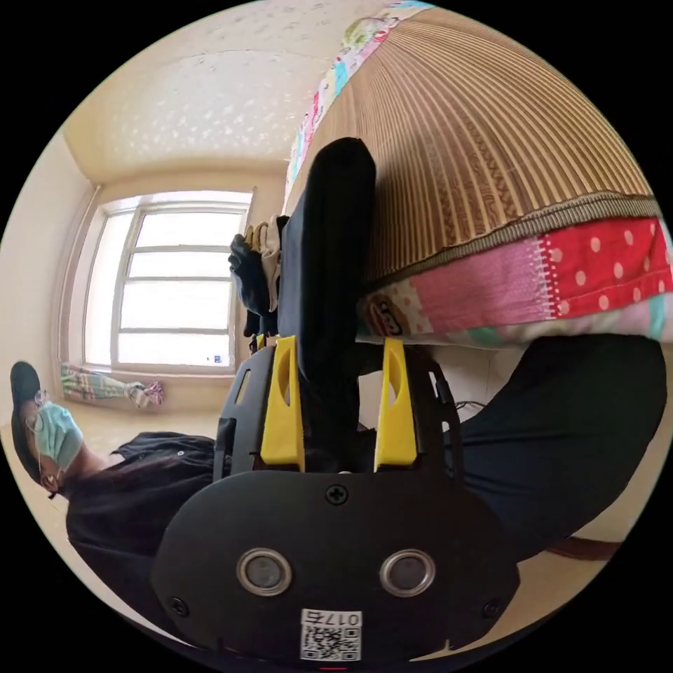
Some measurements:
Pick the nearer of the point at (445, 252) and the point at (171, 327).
the point at (445, 252)

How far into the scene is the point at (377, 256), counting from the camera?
roughly 23.7 centimetres

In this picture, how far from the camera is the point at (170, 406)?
roughly 154.4 centimetres

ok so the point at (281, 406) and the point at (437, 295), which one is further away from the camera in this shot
the point at (437, 295)

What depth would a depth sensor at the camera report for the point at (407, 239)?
roughly 18.8 centimetres

